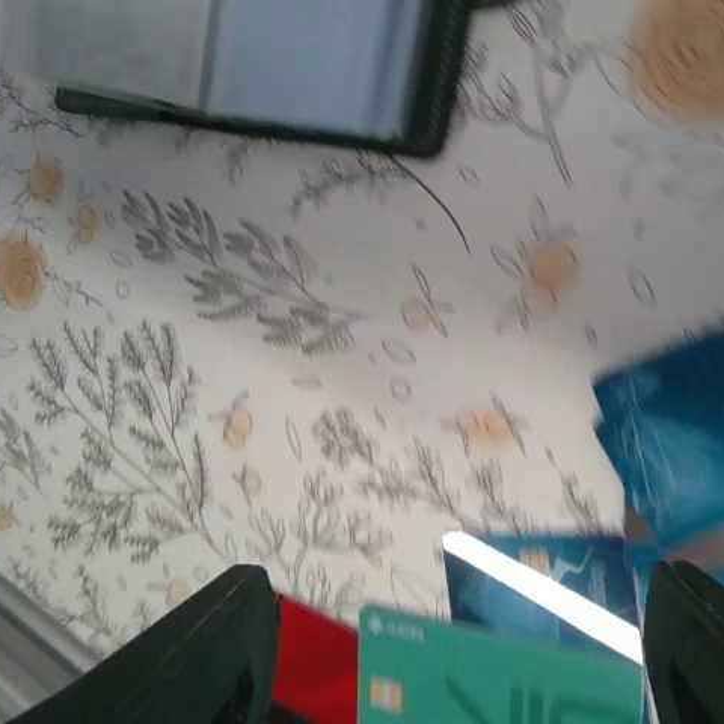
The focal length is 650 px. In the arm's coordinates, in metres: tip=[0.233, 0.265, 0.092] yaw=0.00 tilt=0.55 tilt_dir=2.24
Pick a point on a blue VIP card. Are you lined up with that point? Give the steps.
Blue VIP card: at (578, 558)
Spot straight below the gripper: (585, 487)
Offset right in the image ≈ -0.002 m
Offset up in the image ≈ -0.019 m
Image right, in the arm's axes = (cos(yaw), sin(yaw)) = (cos(0.00), sin(0.00)) = (1.000, 0.000)
Image up, in the arm's axes = (-sin(yaw), cos(yaw)) = (0.000, 1.000)
Move = offset right · image right + offset up · image up = -0.002 · (1.000, 0.000) + (-0.019) · (0.000, 1.000) = (-0.002, -0.019) m
Target = tip + move = (0.233, 0.265) + (-0.002, -0.019) = (0.231, 0.246) m
Distance to move = √((-0.002)² + (-0.019)²) = 0.019 m
Lined up (within 0.02 m)? 0.019 < 0.02, so yes
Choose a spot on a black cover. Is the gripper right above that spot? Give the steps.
Black cover: at (418, 144)
Spot straight below the gripper: (585, 487)
Offset right in the image ≈ -0.045 m
Offset up in the image ≈ 0.096 m
Image right, in the arm's axes = (cos(yaw), sin(yaw)) = (cos(0.00), sin(0.00)) = (1.000, 0.000)
Image up, in the arm's axes = (-sin(yaw), cos(yaw)) = (0.000, 1.000)
Move = offset right · image right + offset up · image up = -0.045 · (1.000, 0.000) + 0.096 · (0.000, 1.000) = (-0.045, 0.096) m
Target = tip + move = (0.233, 0.265) + (-0.045, 0.096) = (0.188, 0.361) m
Distance to move = √((-0.045)² + 0.096²) = 0.106 m
Lined up (within 0.02 m)? 0.106 ≥ 0.02, so no
